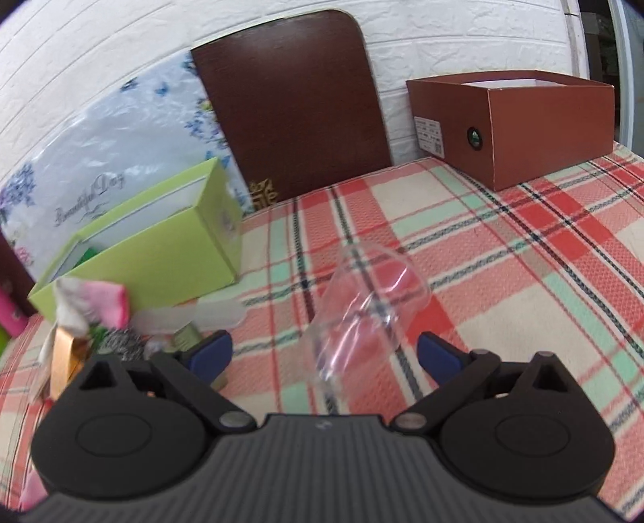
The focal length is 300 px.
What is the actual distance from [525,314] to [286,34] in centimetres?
38.5

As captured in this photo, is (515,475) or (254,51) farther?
(254,51)

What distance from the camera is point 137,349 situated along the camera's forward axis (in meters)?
0.21

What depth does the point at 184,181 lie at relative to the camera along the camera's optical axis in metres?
0.36

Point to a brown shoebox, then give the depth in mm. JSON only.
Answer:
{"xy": [519, 120], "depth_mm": 227}

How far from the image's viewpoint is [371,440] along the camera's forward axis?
1.98 inches

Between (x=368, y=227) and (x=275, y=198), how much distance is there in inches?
6.79

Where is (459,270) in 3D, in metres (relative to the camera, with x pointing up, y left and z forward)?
(-0.008, -0.107, 0.218)

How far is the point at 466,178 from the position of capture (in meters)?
0.31

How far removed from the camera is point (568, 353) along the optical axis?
134 millimetres

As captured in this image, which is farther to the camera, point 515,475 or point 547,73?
point 547,73

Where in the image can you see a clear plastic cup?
[362, 309]

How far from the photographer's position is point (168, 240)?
0.24 meters

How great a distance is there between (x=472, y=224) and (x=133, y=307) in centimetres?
34.8

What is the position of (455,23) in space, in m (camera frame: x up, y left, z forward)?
(0.361, -0.202, 0.316)

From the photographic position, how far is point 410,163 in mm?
375

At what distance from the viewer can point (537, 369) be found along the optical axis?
6.8cm

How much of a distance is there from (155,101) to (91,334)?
292 mm

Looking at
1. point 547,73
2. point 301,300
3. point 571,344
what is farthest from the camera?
point 547,73
